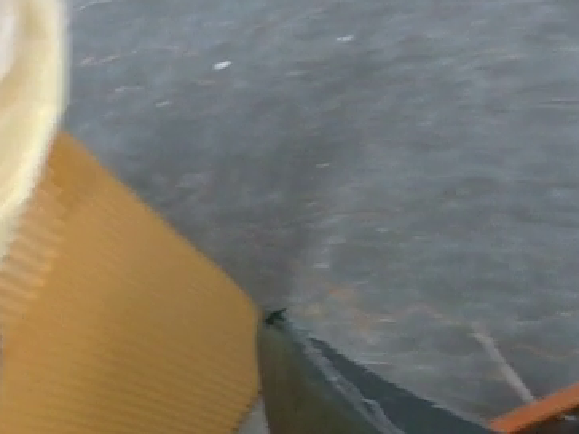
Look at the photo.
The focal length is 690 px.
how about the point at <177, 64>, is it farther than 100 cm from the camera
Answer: no
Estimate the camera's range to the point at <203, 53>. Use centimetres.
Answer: Roughly 55.0 cm.
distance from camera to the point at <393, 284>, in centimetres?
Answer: 40.1 cm.
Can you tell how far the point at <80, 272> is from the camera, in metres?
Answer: Looks like 0.259 m.
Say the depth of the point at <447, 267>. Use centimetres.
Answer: Depth: 39.3 cm.
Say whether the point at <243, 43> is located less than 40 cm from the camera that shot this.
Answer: no
